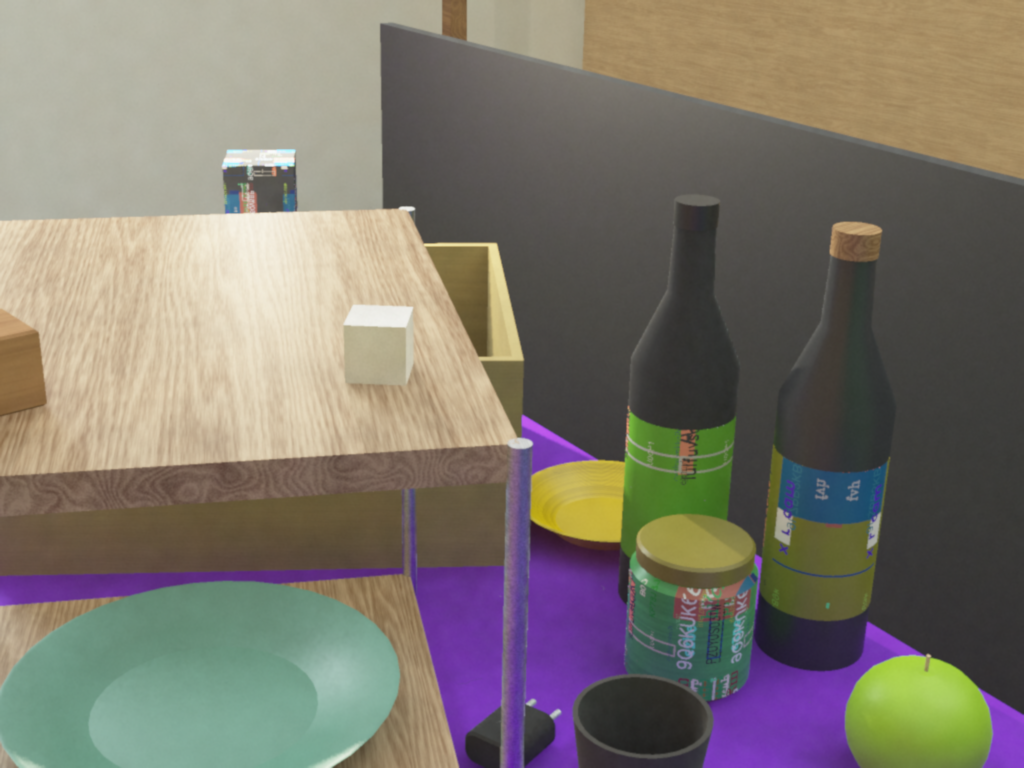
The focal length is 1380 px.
The jar seen at (x=692, y=603) lies at roughly eighty-seven centimetres from the camera.
From where the picture was taken, the block seen at (x=378, y=345) is about sixty-two centimetres away.
Looking through the camera, the bottle seen at (x=681, y=391) is about ninety-three centimetres away.
The distance from the camera to the spot at pixel (x=208, y=690) is eighty-seven centimetres.
